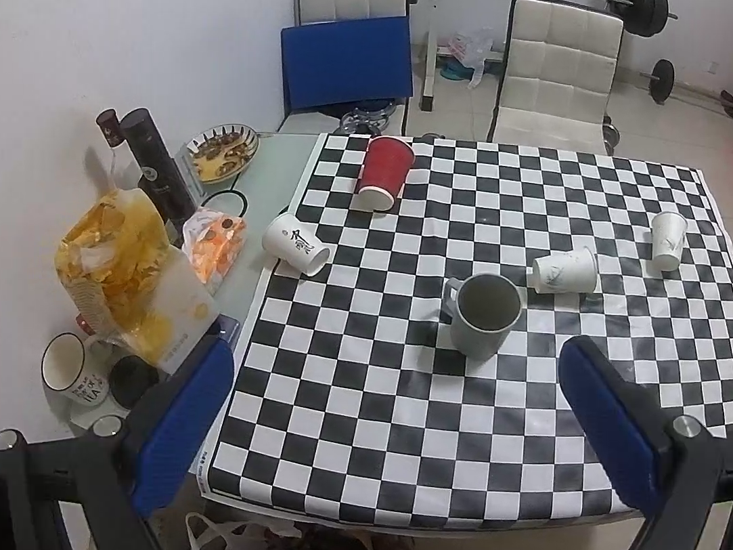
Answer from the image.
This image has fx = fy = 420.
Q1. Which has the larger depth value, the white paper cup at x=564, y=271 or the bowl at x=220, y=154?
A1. The bowl.

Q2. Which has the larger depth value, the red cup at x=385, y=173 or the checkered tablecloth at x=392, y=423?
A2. The red cup.

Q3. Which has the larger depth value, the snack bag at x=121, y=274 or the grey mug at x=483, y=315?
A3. The grey mug.

